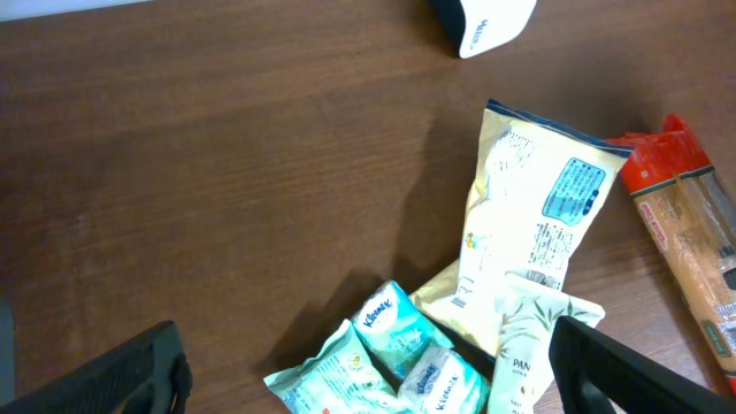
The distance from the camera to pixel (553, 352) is 9.5 centimeters.
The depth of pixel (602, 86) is 42.9 centimeters.
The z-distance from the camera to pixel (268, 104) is 38.4 centimeters.
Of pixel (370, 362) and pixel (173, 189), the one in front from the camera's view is pixel (370, 362).
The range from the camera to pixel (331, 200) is 36.3 centimeters.
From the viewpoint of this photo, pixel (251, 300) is 33.2 centimeters away.
